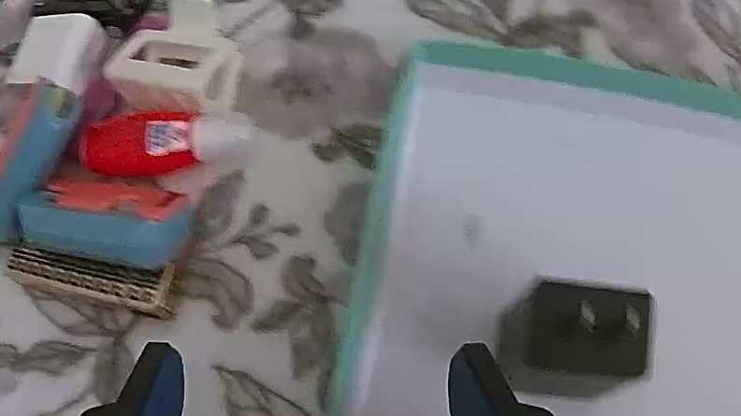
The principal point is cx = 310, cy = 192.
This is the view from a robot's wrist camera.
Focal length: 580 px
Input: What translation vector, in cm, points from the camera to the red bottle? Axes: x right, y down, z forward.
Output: (-6.7, -2.8, 23.1)
